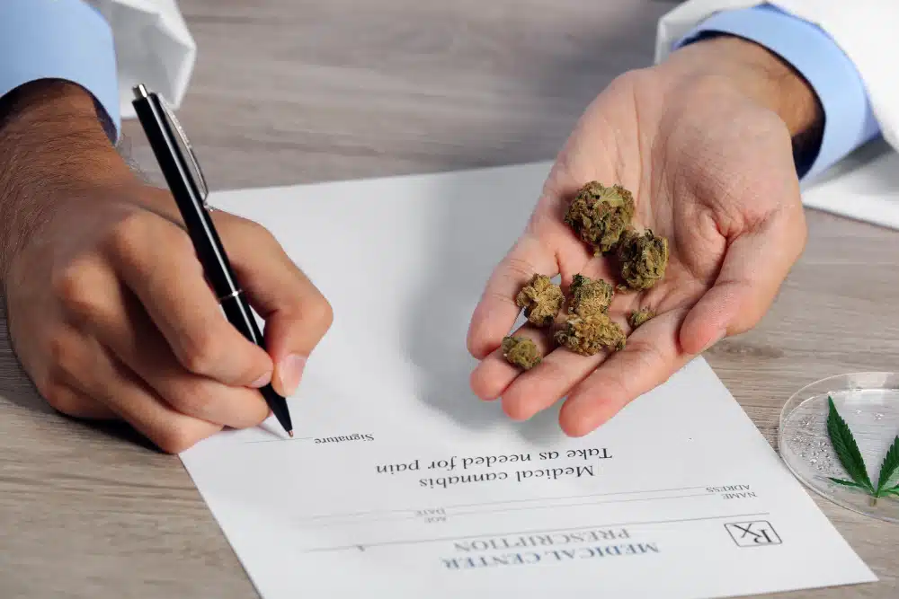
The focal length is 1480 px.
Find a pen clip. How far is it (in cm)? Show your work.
Location: (189, 152)
Edges: (160, 95), (213, 209)
Span in the image = √((213 − 160)² + (209 − 95)²) = 126 px
Physical span ≈ 4.4 cm
Depth = focal length × physical span / span in the image = 1480 × 4.4 / 126 = 51.7 cm
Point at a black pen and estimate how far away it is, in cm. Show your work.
Location: (200, 222)
Edges: (143, 87), (291, 435)
Span in the image = √((291 − 143)² + (435 − 87)²) = 378 px
Physical span ≈ 12.7 cm
Depth = focal length × physical span / span in the image = 1480 × 12.7 / 378 = 49.7 cm
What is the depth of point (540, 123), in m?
0.761
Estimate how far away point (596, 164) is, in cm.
64.4
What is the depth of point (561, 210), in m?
0.629
